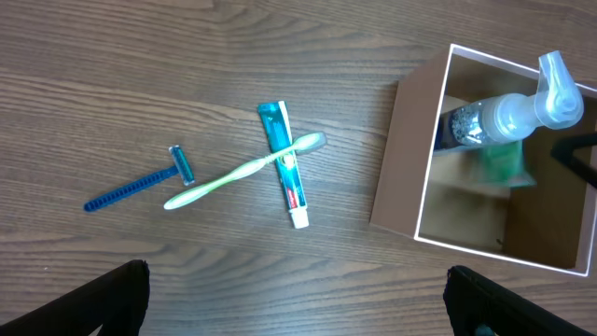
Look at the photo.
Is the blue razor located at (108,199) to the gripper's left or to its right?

Left!

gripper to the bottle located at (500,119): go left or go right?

Right!

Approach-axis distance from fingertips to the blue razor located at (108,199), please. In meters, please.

The blue razor located at (108,199): 0.198 meters.

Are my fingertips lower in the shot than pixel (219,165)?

Yes.

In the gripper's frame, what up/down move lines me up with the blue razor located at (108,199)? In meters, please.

Shift 0.095 meters down.

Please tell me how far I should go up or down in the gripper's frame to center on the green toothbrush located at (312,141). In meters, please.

Go 0.050 meters down.

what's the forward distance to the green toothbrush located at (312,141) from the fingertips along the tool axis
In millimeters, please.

249 millimeters in the pointing direction.

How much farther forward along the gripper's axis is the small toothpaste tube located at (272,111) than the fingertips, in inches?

Estimated 10.7 inches.

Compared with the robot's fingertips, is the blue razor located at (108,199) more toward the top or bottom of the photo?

The blue razor located at (108,199) is closer to the top edge than the robot's fingertips.

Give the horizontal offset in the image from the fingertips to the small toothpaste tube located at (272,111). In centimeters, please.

3.0 centimeters to the left.

